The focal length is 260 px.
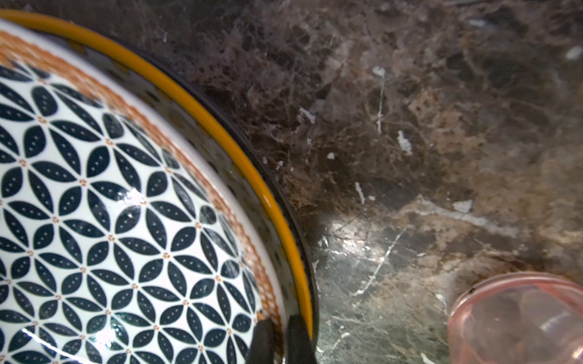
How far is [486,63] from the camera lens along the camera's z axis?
96mm

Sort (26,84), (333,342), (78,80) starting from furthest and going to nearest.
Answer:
(333,342) > (26,84) > (78,80)

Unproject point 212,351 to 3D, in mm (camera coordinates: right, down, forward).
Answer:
(-40, 80, 129)

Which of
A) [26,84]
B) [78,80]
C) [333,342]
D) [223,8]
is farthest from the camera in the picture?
[333,342]

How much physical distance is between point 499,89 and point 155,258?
0.516 ft

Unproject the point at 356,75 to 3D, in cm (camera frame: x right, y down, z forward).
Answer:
(2.6, -4.0, 10.6)

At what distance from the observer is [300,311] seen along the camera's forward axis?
8.8cm

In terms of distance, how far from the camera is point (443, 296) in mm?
129

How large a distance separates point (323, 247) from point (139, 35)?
5.10 inches

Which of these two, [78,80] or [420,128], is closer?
[78,80]

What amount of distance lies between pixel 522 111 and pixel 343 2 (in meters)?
0.08

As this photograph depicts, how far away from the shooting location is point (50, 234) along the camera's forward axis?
12.1 cm

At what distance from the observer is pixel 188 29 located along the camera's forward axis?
11.3 centimetres

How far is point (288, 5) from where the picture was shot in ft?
0.34

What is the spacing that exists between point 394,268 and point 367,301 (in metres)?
0.02

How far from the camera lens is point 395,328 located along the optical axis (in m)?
0.14

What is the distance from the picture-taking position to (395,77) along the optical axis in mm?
103

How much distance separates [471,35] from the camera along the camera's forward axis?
3.72 inches

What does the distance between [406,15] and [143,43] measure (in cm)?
11.3

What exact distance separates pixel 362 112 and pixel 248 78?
51 mm

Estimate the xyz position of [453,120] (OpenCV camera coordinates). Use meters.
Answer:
(0.063, -0.022, 0.104)

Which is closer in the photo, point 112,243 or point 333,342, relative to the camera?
point 112,243

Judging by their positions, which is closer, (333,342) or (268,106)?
(268,106)
